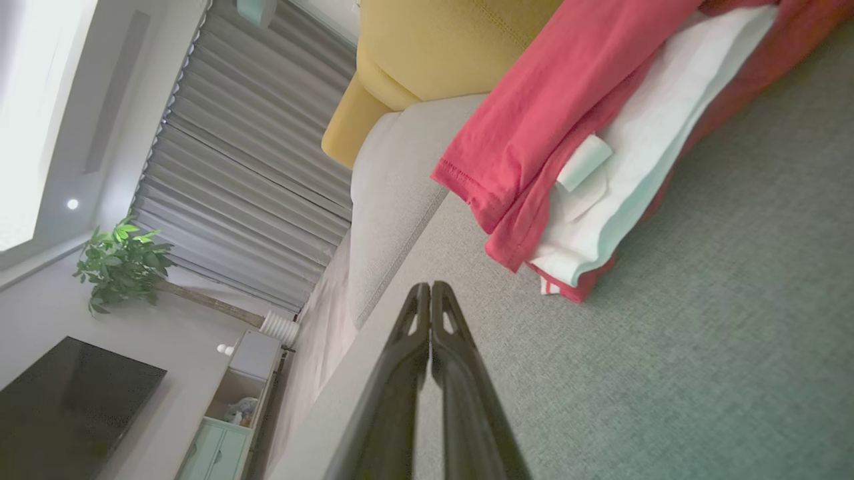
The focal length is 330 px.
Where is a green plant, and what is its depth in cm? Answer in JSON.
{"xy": [119, 260], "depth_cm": 260.1}
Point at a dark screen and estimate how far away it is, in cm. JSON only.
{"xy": [66, 399], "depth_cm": 191.1}
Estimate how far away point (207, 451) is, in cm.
193.8
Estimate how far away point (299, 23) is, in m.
2.921
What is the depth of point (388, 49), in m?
0.981
